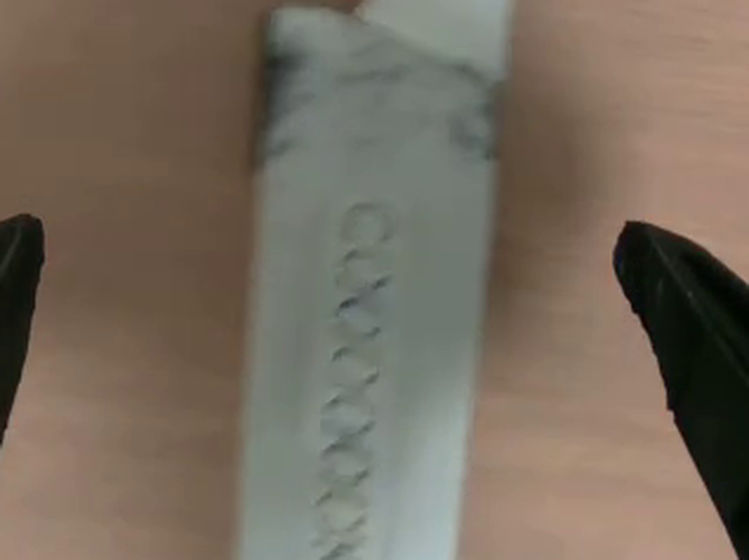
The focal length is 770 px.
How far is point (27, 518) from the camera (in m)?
0.145
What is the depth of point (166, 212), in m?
0.148
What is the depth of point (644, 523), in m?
0.151
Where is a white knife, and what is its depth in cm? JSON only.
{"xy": [385, 74], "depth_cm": 14.2}
